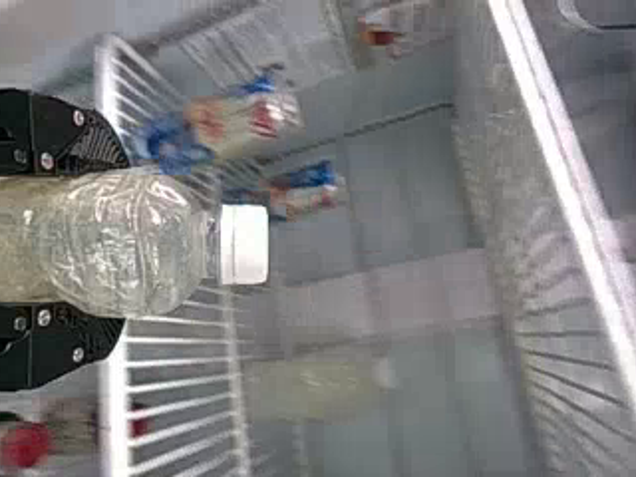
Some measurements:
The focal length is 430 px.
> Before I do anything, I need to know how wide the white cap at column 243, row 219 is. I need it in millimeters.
17 millimeters
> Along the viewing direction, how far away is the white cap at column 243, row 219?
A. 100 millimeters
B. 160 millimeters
B
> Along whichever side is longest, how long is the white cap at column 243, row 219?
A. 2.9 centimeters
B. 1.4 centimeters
A
